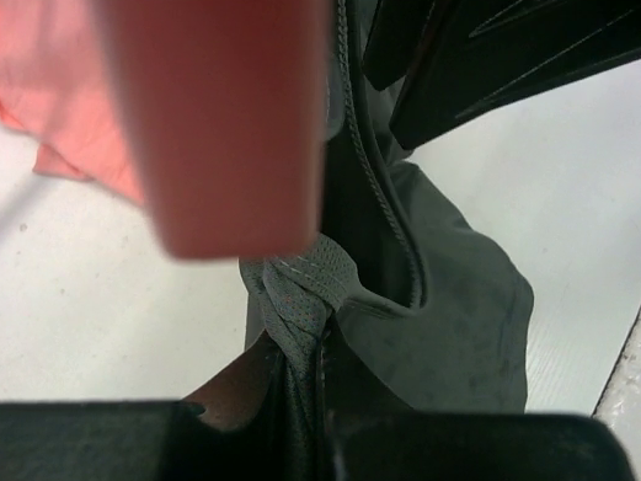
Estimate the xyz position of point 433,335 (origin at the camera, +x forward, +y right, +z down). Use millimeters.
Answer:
(421, 101, 84)

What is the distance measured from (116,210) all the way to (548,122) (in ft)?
1.482

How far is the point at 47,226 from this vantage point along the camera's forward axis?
478 millimetres

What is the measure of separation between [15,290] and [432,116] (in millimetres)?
457

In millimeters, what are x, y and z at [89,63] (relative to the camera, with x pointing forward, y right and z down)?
(426, -202, -154)

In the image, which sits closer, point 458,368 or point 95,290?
point 458,368

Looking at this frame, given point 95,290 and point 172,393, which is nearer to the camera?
point 172,393

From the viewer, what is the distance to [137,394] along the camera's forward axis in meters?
0.417

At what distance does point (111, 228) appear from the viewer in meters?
0.475

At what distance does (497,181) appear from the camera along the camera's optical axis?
1.565ft

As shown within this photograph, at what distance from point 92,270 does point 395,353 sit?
29.6 centimetres

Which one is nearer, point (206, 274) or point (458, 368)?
point (458, 368)

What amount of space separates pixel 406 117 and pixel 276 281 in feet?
0.222

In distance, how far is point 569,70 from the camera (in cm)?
13.0

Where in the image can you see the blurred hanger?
(223, 97)

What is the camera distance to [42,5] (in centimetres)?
41.1

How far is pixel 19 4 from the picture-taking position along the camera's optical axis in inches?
17.07

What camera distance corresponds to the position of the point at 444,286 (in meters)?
0.432
